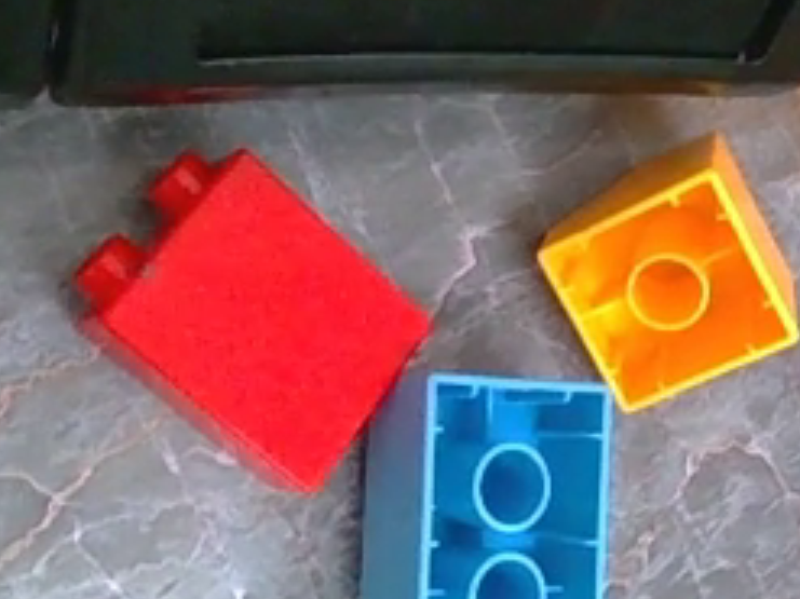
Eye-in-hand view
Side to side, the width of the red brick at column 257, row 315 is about 4.0 cm.
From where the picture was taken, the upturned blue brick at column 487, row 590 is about 19.2 cm away.
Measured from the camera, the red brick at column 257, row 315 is 17.5 cm away.
